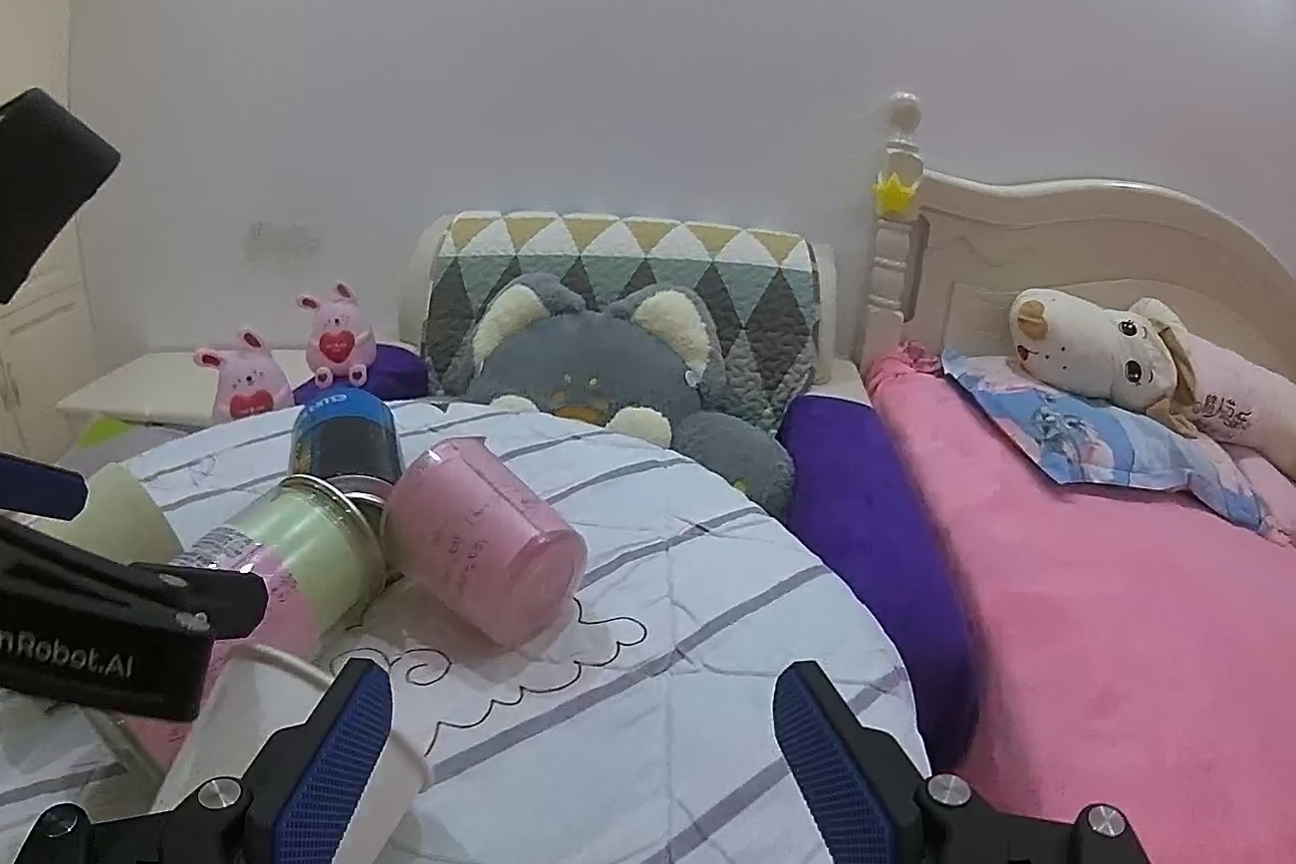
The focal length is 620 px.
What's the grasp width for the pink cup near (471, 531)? Looks like 0.06 metres.
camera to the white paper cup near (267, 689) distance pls About 0.14 metres from the camera.
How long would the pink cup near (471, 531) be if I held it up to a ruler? I make the pink cup near (471, 531) about 0.09 metres.
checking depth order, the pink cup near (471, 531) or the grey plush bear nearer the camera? The pink cup is nearer the lens.
